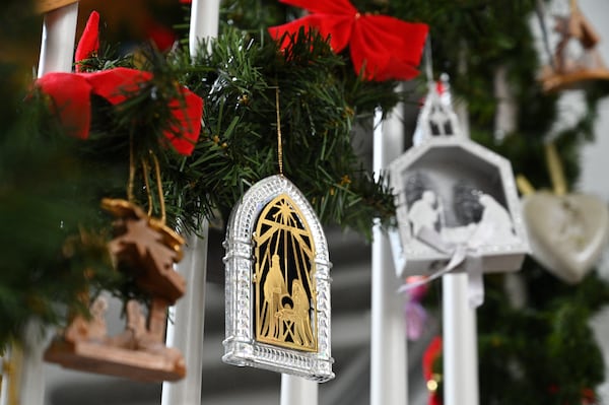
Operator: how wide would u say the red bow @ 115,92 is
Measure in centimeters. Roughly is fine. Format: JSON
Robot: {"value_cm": 7}
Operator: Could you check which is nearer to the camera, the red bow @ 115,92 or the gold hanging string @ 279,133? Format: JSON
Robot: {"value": "red bow"}
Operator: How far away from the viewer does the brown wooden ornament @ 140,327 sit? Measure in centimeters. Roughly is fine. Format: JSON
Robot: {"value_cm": 58}
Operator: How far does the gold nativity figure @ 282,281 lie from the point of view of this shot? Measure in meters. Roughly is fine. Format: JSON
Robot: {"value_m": 0.69}
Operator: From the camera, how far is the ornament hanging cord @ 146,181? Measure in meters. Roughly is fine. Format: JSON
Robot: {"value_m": 0.62}
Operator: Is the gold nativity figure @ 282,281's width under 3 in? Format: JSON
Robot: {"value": true}
